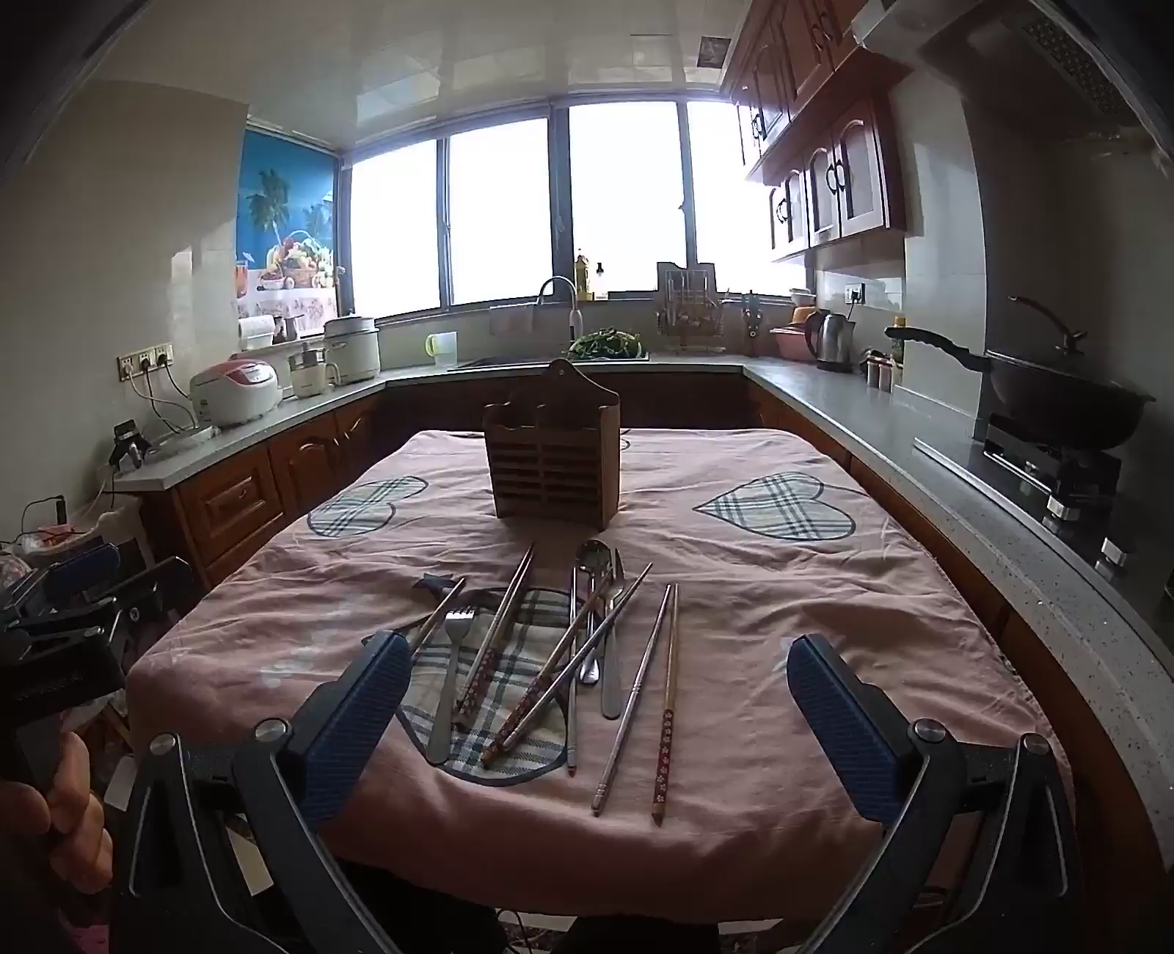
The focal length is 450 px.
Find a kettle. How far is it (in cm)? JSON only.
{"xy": [829, 332], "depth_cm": 145.2}
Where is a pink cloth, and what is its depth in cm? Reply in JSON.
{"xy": [764, 833], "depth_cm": 17.5}
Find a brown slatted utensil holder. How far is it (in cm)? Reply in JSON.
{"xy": [552, 442], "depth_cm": 49.3}
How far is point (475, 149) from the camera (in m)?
1.892
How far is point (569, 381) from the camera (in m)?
0.527
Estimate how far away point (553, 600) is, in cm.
38.7
